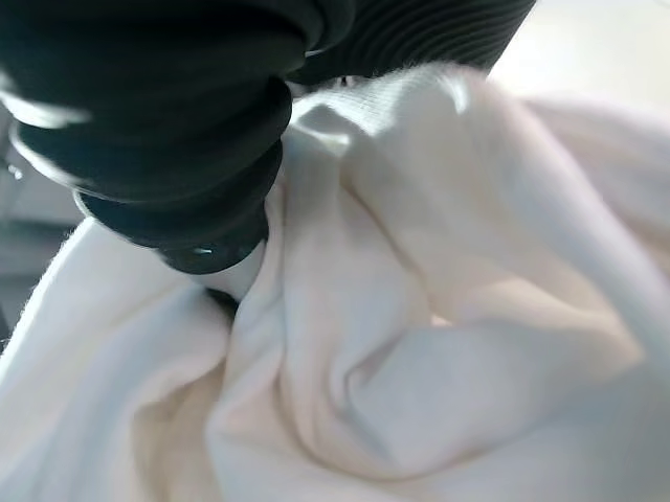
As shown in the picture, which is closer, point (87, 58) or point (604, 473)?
point (87, 58)

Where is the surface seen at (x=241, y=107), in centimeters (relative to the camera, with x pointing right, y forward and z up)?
(-1.7, 7.1, 3.4)

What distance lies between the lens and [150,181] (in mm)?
70

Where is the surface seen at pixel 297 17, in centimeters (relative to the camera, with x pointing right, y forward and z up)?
(-0.4, 6.2, 4.6)

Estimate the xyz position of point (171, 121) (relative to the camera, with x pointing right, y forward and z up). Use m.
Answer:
(-0.029, 0.064, 0.028)

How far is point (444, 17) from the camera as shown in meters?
0.113

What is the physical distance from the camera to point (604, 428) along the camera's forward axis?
9.4 centimetres

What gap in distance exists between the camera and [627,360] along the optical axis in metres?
0.096

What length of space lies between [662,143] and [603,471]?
0.096 metres

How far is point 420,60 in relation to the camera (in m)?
0.116

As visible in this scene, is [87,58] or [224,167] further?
[224,167]

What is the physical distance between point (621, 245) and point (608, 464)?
0.061m

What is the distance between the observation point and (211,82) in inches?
2.40

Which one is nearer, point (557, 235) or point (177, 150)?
point (177, 150)

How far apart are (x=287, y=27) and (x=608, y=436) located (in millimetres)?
131

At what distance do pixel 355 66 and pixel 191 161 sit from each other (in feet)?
0.253

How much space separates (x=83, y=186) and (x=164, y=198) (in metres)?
0.017

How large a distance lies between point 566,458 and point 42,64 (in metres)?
0.147

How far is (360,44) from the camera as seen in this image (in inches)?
4.42

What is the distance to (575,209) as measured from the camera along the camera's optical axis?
0.092 m

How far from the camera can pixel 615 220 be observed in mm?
91
